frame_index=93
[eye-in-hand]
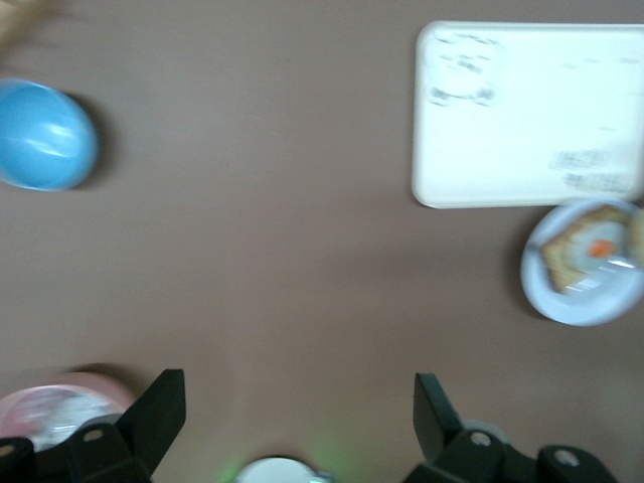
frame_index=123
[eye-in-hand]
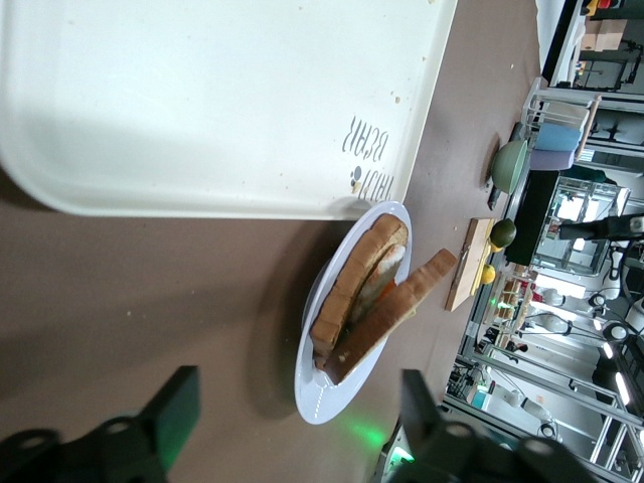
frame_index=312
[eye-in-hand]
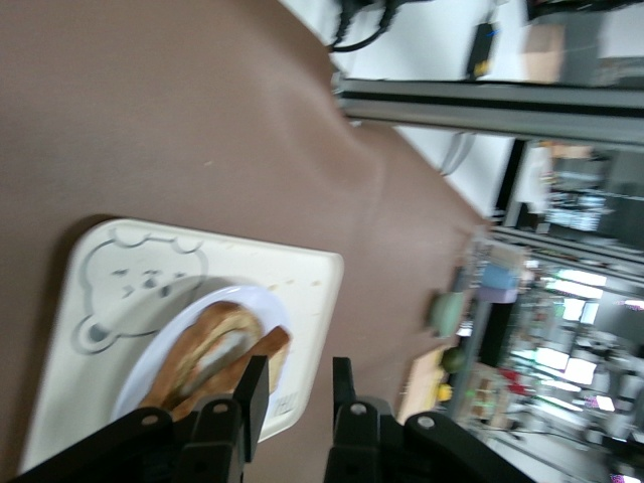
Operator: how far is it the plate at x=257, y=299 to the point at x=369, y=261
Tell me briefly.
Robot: Roughly 30 cm in a straight line.
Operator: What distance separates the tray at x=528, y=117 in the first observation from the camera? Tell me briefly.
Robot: Roughly 60 cm from the viewpoint.
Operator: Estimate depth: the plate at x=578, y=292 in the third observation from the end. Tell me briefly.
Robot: Approximately 66 cm.
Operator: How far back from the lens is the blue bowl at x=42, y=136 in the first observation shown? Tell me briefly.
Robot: 53 cm, roughly.
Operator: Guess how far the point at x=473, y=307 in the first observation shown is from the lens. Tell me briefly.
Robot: 67 cm, roughly.
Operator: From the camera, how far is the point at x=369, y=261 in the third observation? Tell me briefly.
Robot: 69 cm.
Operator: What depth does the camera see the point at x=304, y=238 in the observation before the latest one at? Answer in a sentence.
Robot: It's roughly 31 cm from the lens.
